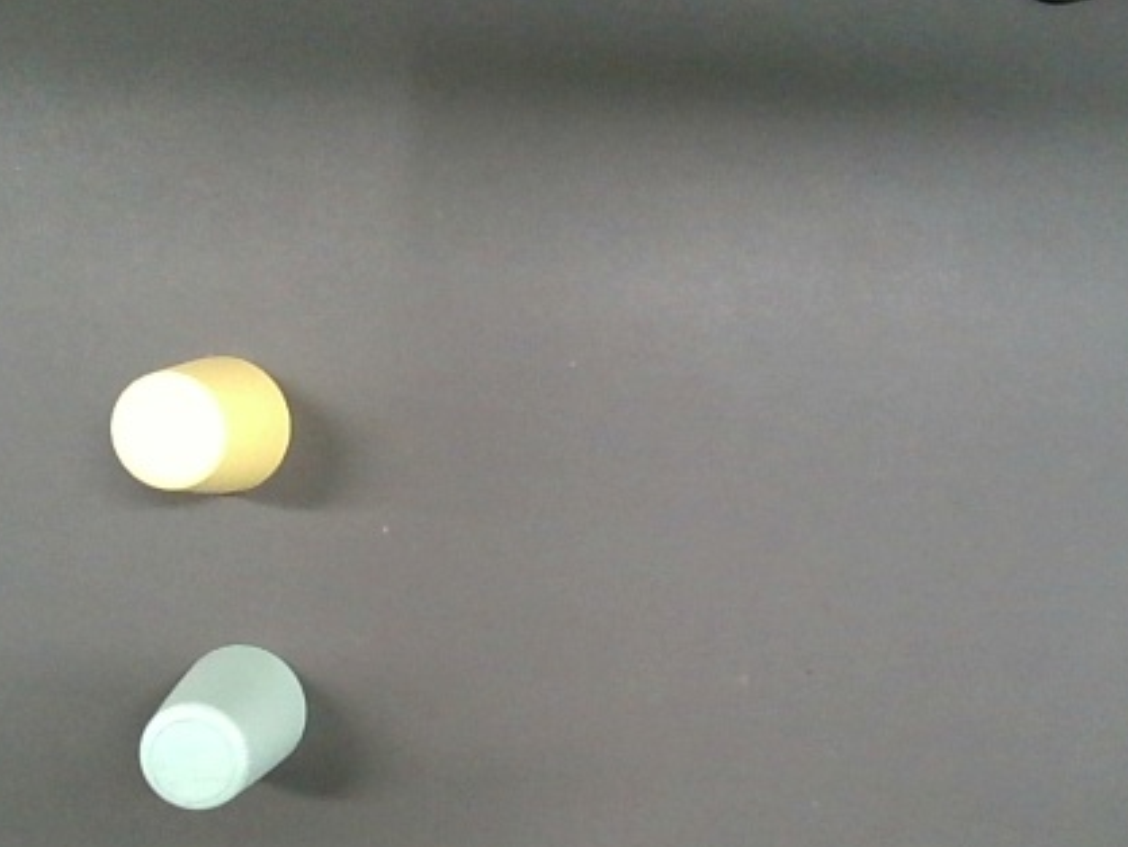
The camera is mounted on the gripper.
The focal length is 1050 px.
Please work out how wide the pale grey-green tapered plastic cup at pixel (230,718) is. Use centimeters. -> 6.5 centimeters
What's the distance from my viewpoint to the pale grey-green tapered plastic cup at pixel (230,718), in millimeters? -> 521 millimeters
